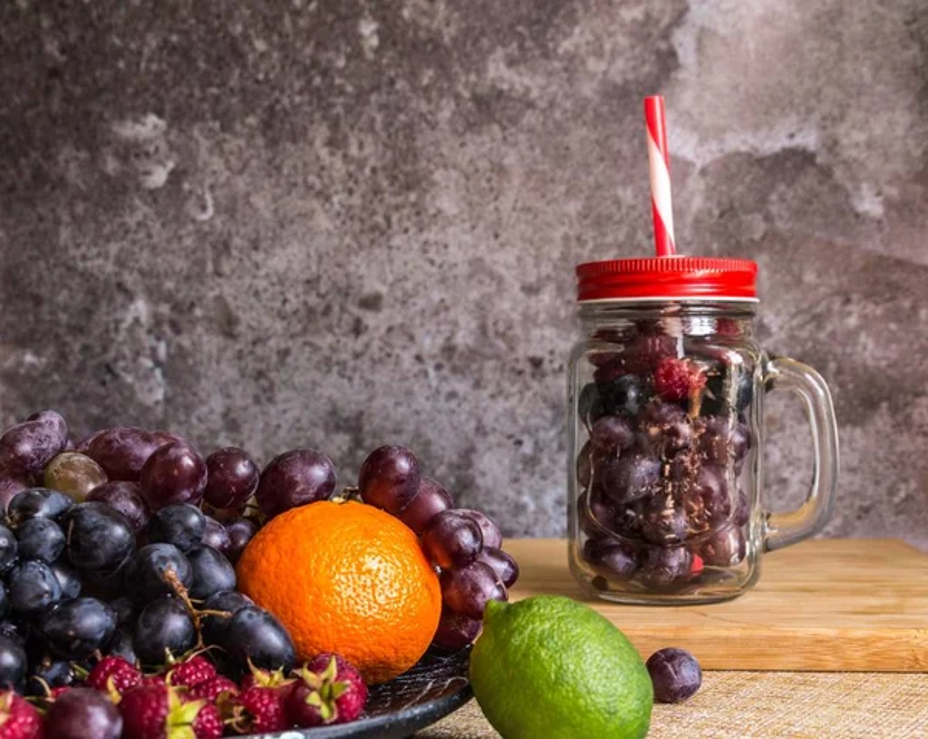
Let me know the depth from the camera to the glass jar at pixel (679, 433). 69.8 cm
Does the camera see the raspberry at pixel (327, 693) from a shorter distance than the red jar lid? Yes
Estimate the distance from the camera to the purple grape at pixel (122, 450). 64.7 cm
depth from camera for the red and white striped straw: 74.4 cm
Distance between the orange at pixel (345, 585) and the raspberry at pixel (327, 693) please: 6.1 cm
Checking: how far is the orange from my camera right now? 58.5 cm
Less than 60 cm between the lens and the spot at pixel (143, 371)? No
